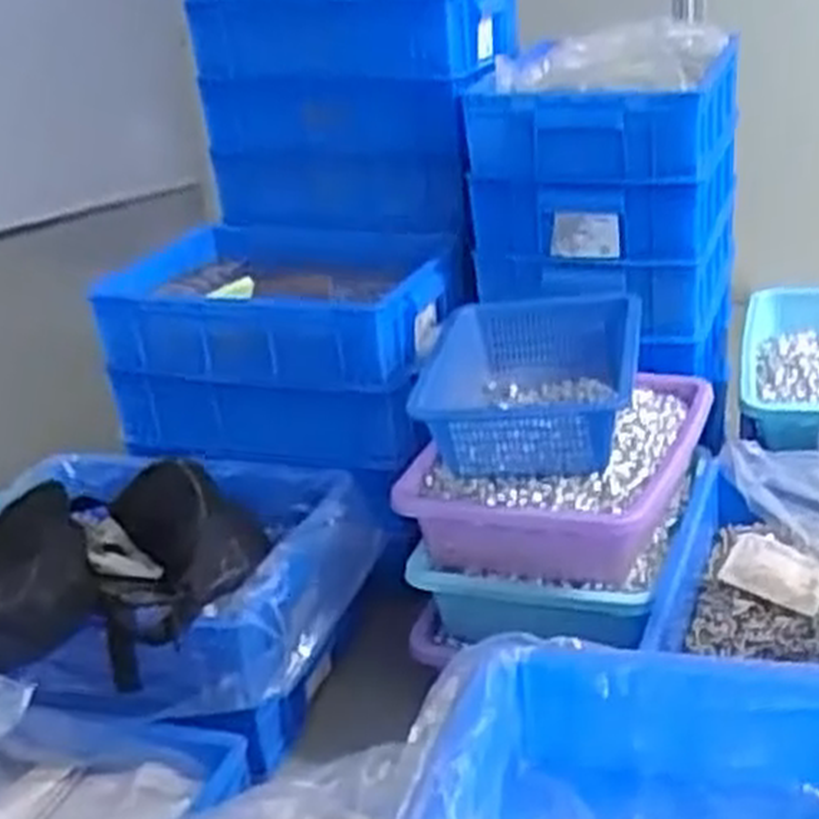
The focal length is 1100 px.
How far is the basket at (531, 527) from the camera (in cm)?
128.0
